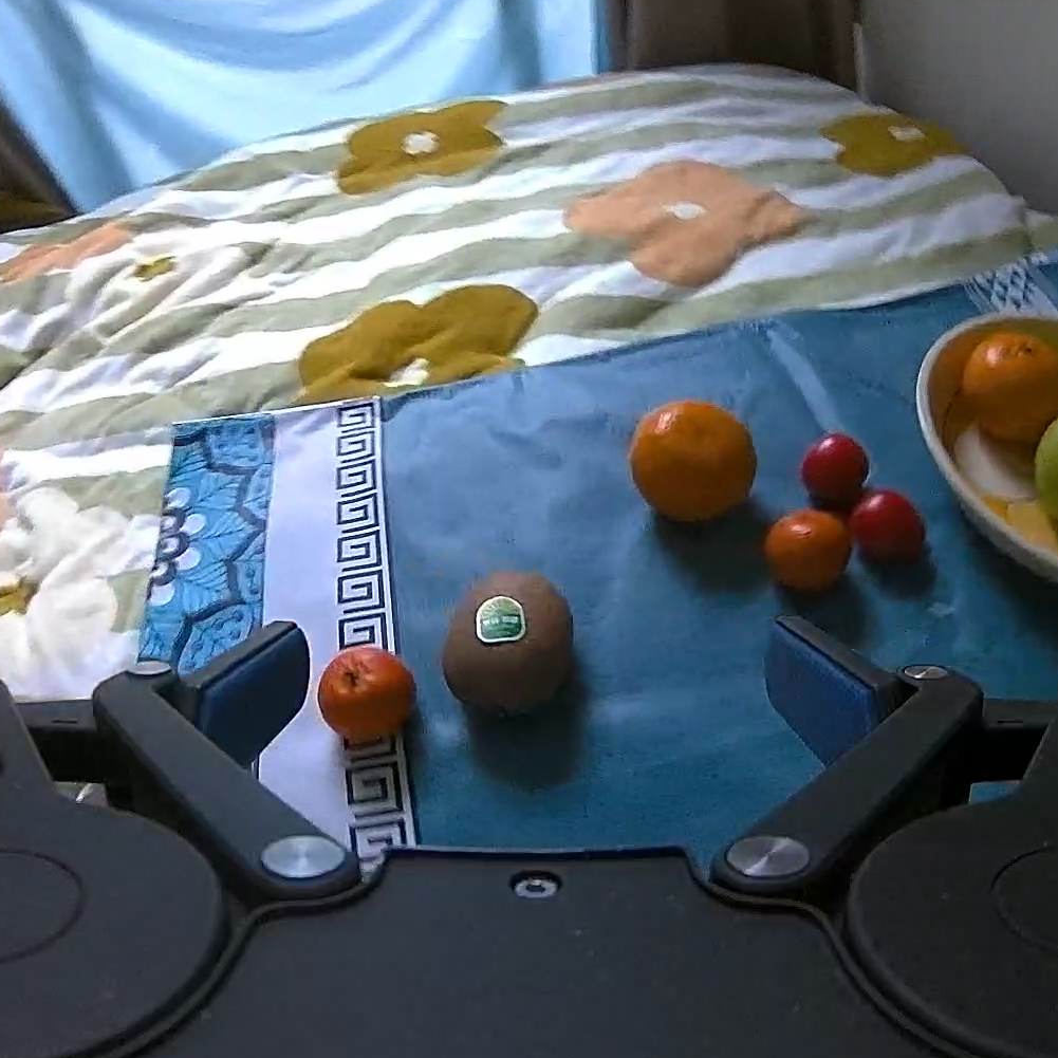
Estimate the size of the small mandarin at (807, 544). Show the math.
Real size ≈ 3.5 cm
Edge pixels: (799, 590), (814, 509)
Size in the image = √((814 - 799)² + (590 - 509)²) = 82 px
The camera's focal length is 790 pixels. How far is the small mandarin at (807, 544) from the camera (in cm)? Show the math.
Depth = focal length × real size / size in the image = 790 × 3.5 / 82 = 33.7 cm
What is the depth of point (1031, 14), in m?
0.88
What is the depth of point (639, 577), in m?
0.34
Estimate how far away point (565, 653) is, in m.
0.29
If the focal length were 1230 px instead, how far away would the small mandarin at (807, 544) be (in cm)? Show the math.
Depth = focal length × real size / size in the image = 1230 × 3.5 / 82 = 52.5 cm
